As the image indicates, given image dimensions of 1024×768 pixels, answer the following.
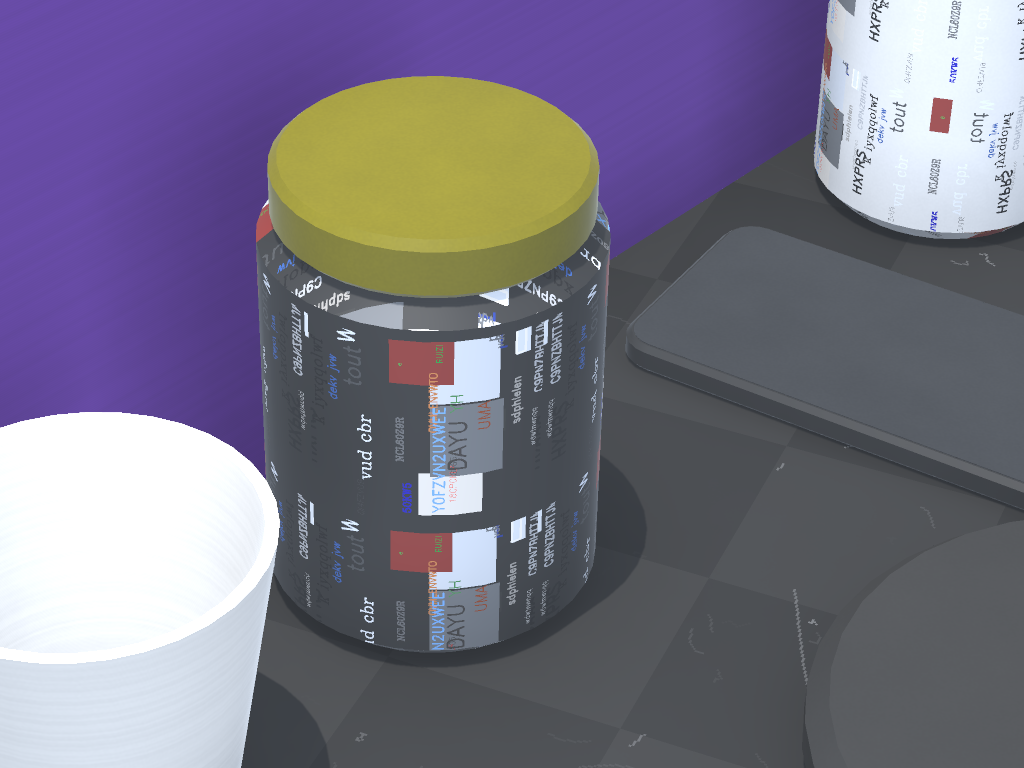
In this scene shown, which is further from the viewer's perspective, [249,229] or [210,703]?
[249,229]

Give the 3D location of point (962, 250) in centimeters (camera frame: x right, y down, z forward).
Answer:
(13.1, -3.9, 79.0)

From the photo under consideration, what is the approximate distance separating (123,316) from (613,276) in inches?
7.46

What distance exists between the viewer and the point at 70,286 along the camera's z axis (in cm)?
61.1

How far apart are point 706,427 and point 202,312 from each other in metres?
0.14

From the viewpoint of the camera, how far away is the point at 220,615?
1.757 feet

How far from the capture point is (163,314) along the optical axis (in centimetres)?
63.9

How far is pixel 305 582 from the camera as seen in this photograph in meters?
0.64

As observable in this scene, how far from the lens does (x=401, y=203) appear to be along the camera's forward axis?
58.6 cm

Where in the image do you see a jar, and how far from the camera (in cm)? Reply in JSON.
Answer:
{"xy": [433, 360], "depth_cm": 58.7}

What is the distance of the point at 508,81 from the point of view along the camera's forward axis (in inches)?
27.87

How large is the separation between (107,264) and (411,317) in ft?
0.26

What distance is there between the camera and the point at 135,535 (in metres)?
0.60

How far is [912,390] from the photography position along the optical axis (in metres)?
0.72

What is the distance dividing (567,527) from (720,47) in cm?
20.2

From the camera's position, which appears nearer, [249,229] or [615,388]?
[249,229]

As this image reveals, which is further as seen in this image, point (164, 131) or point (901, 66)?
point (901, 66)

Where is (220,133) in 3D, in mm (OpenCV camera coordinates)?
(-67, -58, 629)
